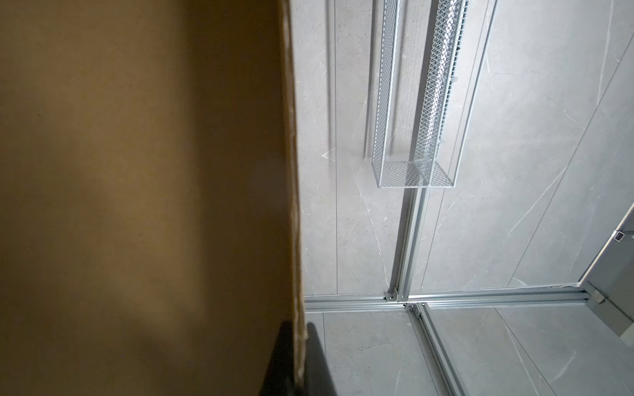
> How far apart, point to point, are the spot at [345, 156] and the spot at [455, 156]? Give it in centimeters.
23.4
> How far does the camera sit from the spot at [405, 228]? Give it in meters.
0.652
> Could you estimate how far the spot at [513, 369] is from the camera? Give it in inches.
25.2
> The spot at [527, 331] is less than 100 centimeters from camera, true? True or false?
True
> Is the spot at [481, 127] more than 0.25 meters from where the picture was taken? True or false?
True
